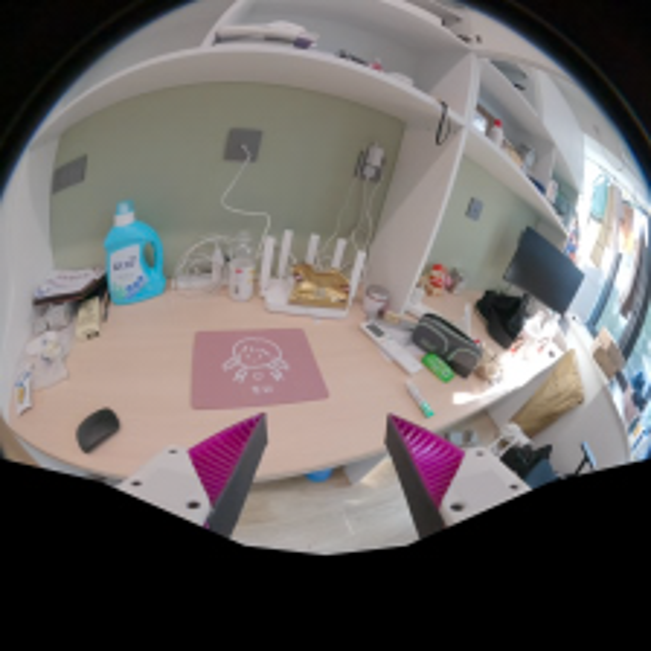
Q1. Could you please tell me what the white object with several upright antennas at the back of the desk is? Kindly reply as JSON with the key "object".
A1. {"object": "Wi-Fi router"}

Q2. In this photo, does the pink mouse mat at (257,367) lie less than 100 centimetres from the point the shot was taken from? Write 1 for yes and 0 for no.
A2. 1

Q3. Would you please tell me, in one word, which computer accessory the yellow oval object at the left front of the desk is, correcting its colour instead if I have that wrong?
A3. Black

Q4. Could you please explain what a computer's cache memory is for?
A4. Cache memory keeps frequently used data close to the processor so it can be accessed quickly.

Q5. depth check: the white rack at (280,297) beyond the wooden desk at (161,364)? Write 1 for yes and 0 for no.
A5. 1

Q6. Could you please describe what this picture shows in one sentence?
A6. A fisheye view shows a two-jawed gripper with magenta ridged pads in front of a light wooden desk holding various everyday items, with white shelves above and a monitor to the right.

